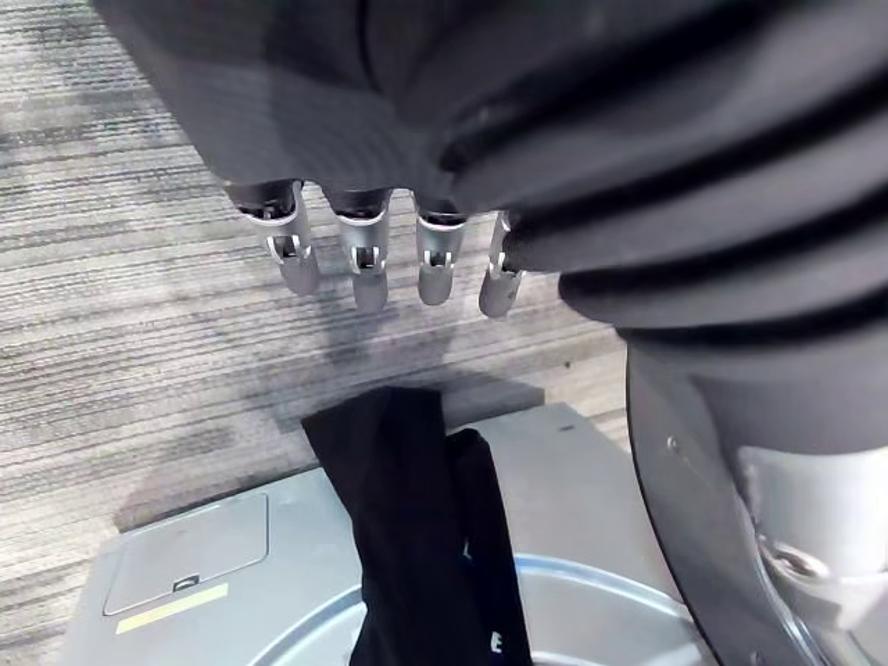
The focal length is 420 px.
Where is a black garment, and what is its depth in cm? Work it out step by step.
Location: (405, 533)
Edge pixels: (357, 546), (504, 517)
Apparent size = √((504 - 357)² + (546 - 517)²) = 150 px
True size ≈ 12.8 cm
Distance = focal length · true size / apparent size = 420 · 12.8 / 150 = 35.8 cm
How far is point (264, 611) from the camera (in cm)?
32.9
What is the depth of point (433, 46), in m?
0.049
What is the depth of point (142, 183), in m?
0.379
